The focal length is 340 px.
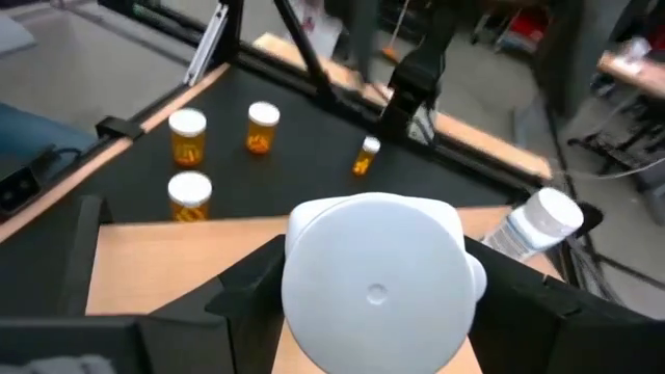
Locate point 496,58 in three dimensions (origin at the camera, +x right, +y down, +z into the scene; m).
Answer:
(1.813, -1.458, 3.722)

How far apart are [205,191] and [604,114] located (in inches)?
160.88

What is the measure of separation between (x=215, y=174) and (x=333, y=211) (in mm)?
439

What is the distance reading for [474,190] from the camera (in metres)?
0.642

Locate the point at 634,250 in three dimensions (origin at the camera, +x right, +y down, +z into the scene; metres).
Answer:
(1.909, 0.389, 2.113)

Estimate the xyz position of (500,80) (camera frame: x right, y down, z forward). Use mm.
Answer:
(1655, -1081, 3316)

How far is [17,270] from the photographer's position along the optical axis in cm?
33.0

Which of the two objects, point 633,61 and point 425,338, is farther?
point 633,61

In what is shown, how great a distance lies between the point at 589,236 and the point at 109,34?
319.9 centimetres

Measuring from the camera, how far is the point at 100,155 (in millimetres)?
445

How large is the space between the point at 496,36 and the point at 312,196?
4.029m

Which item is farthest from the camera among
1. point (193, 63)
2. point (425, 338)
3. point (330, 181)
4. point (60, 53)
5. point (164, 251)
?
point (60, 53)

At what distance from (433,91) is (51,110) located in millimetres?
1739

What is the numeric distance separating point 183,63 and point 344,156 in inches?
73.30

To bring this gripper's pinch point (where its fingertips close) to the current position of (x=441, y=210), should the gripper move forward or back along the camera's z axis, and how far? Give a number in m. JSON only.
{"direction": "back", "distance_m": 0.020}

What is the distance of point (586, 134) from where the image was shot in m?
3.016

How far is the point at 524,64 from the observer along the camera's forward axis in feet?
12.507

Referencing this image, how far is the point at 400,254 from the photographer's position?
0.075 metres

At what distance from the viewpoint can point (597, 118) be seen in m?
3.236

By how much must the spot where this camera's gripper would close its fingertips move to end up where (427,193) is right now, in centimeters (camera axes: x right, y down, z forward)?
(15.6, -1.1, 48.5)

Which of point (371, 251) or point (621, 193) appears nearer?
point (371, 251)

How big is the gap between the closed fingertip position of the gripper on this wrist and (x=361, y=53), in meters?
0.085

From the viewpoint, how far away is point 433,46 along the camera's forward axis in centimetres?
54.2

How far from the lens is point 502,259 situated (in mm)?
84

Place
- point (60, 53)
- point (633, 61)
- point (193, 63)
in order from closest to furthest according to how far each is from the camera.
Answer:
1. point (193, 63)
2. point (60, 53)
3. point (633, 61)

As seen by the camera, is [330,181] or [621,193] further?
[621,193]

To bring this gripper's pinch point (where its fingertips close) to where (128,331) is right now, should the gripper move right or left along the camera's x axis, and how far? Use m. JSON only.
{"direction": "left", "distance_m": 0.032}
